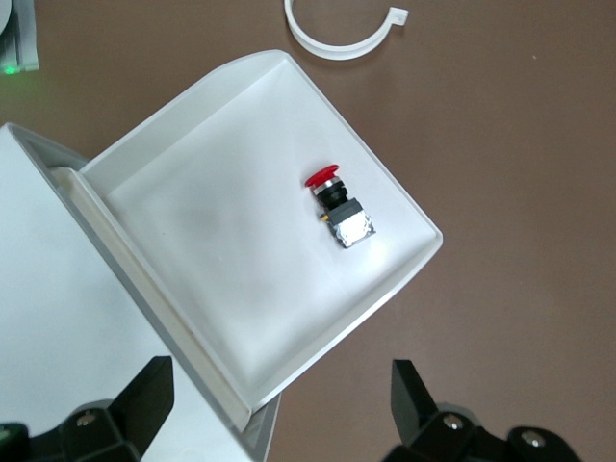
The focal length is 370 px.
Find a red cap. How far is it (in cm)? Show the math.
Position in the image: (325, 173)
Endpoints: (305, 186), (338, 167)
Span in the image = √((338 - 305)² + (186 - 167)²) = 38 px
Actual span ≈ 3.7 cm
Distance = focal length · actual span / span in the image = 370 · 3.7 / 38 = 36.0 cm
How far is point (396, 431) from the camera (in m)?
0.50
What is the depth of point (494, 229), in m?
0.51
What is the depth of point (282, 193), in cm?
38.7
